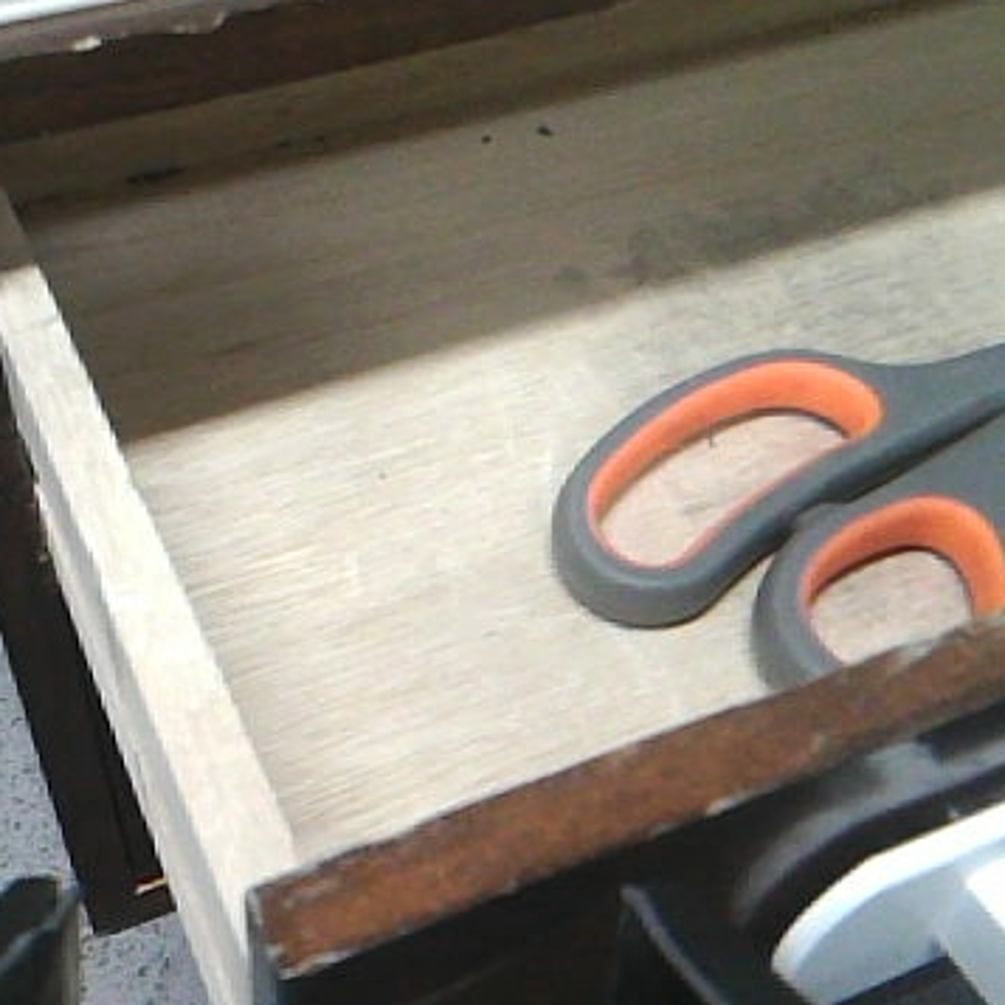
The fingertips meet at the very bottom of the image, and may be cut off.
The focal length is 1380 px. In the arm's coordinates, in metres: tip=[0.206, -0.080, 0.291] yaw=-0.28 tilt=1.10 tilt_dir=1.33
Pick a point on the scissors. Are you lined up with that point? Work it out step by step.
Scissors: at (854, 474)
Spot straight below the gripper: (343, 979)
Gap right in the image: about 0.087 m
Gap up in the image: about 0.128 m
Image right, in the arm's axes = (cos(yaw), sin(yaw)) = (cos(-0.28), sin(-0.28)) = (0.961, -0.276)
Image up, in the arm's axes = (-sin(yaw), cos(yaw)) = (0.276, 0.961)
Move = gap right * image right + gap up * image up = 0.087 * (0.961, -0.276) + 0.128 * (0.276, 0.961) = (0.119, 0.099) m
New position = tip + move = (0.206, -0.080) + (0.119, 0.099) = (0.325, 0.019) m
Distance to move = sqrt(0.119^2 + 0.099^2) = 0.155 m
Lined up (within 0.02 m)? 0.155 >= 0.02, so no
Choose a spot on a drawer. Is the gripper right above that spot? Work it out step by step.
Drawer: at (685, 778)
Spot straight below the gripper: (343, 979)
Gap right in the image: about 0.029 m
Gap up in the image: about 0.012 m
Image right, in the arm's axes = (cos(yaw), sin(yaw)) = (cos(-0.28), sin(-0.28)) = (0.961, -0.276)
Image up, in the arm's axes = (-sin(yaw), cos(yaw)) = (0.276, 0.961)
Move = gap right * image right + gap up * image up = 0.029 * (0.961, -0.276) + 0.012 * (0.276, 0.961) = (0.031, 0.004) m
New position = tip + move = (0.206, -0.080) + (0.031, 0.004) = (0.237, -0.076) m
Distance to move = sqrt(0.031^2 + 0.004^2) = 0.031 m
Lined up (within 0.02 m)? 0.031 >= 0.02, so no
